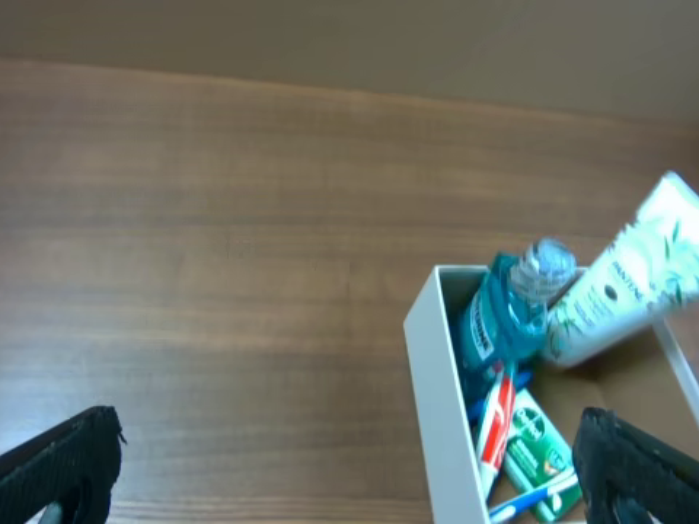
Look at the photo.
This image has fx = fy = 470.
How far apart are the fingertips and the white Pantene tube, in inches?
11.7
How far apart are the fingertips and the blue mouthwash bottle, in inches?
10.0
